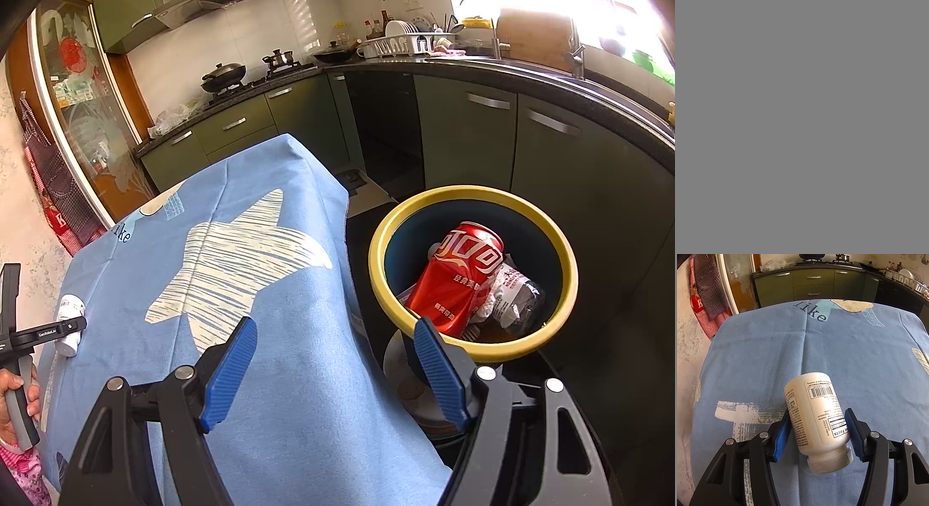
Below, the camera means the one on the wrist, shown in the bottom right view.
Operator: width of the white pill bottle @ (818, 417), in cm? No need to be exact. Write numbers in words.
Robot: four centimetres
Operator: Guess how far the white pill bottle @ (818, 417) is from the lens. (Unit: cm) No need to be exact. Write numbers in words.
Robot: nine centimetres
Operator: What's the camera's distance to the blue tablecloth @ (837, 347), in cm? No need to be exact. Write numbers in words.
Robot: nineteen centimetres
